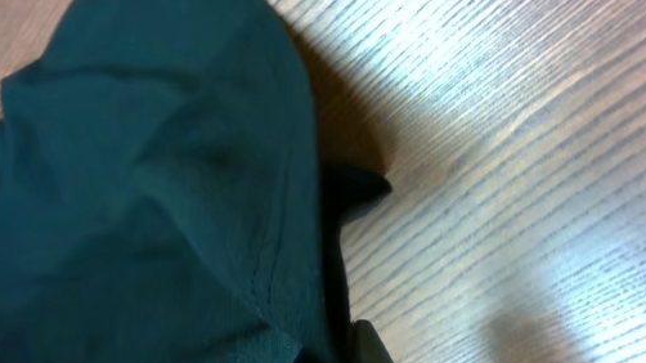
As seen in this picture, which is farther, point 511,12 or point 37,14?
point 37,14

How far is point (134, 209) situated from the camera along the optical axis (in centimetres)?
35.6

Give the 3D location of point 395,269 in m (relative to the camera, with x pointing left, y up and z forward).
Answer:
(-0.054, -0.065, 0.303)

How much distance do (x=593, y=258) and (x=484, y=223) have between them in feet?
0.226

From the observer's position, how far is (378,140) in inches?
11.35

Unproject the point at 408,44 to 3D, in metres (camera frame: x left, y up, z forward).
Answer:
(-0.056, 0.089, 0.269)

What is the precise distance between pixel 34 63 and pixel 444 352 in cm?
41.8

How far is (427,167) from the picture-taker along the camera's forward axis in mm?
280

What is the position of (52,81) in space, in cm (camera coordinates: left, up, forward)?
(22.7, 8.4, 36.0)

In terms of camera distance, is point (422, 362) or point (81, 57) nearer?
point (422, 362)

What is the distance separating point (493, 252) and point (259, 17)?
228 millimetres

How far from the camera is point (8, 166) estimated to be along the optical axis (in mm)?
396

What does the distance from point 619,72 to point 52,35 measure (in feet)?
1.398

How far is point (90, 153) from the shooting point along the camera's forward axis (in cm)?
36.1

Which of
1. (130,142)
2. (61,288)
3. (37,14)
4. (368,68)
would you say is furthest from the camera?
(61,288)

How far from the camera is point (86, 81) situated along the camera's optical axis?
1.133 feet

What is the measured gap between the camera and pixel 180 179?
12.63 inches

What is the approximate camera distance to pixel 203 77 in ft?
1.021

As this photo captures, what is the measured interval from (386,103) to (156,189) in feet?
0.617

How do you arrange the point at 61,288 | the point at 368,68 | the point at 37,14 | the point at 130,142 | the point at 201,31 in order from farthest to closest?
the point at 61,288 > the point at 37,14 > the point at 130,142 > the point at 201,31 > the point at 368,68

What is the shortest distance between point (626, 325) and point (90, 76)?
428mm

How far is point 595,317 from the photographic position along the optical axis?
0.259 metres

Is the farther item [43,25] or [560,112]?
[43,25]
